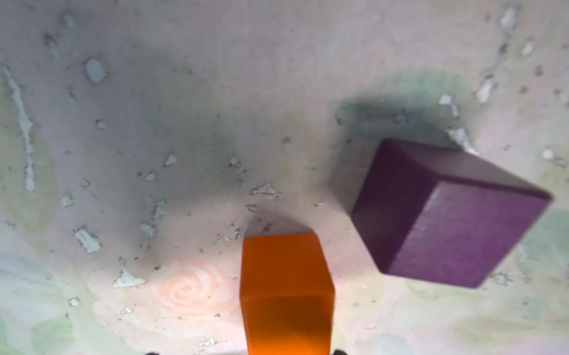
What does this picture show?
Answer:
An orange block and a purple block sit on a worn, pale surface with a faded pattern.
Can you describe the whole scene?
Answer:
Two solid-coloured blocks, one orange and one purple, are on a pale surface with faded pink and green patterning. The surface is marked with many small chipped or flaked patches. The orange block is at the bottom of the view and the purple one is to its right.
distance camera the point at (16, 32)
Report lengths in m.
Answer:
around 0.064 metres
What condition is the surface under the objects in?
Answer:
Worn and chipped
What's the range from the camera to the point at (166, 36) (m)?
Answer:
around 0.069 metres
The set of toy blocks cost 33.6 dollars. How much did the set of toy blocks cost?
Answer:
33.6 dollars
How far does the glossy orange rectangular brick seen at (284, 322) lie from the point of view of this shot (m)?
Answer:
around 0.080 metres
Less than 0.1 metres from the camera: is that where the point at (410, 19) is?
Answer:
yes
